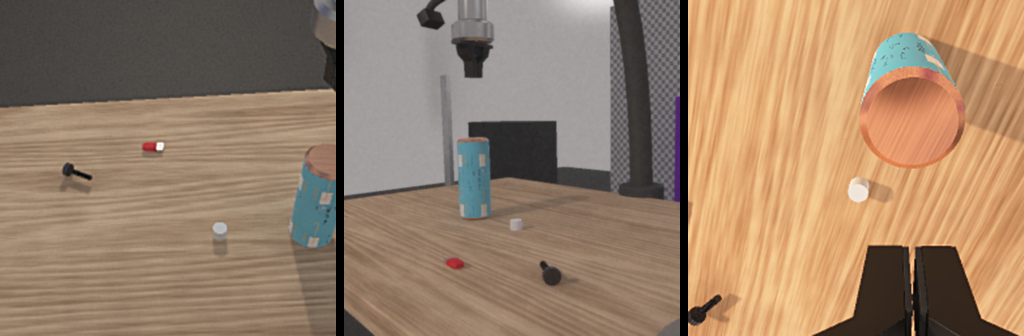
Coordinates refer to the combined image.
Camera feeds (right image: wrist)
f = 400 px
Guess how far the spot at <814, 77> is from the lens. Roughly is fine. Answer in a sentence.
Its depth is about 33 cm.
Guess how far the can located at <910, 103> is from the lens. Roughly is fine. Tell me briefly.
Estimated at 19 cm.
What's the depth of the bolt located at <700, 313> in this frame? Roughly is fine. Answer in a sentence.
It's 43 cm away.
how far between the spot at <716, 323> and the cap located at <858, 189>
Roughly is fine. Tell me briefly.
Somewhere around 24 cm.
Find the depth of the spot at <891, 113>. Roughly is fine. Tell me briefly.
19 cm or so.
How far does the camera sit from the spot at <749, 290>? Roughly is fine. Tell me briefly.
About 43 cm from the camera.
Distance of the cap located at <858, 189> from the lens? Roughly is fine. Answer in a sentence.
The depth is 35 cm.
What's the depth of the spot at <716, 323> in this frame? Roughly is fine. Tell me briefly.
Close to 46 cm.
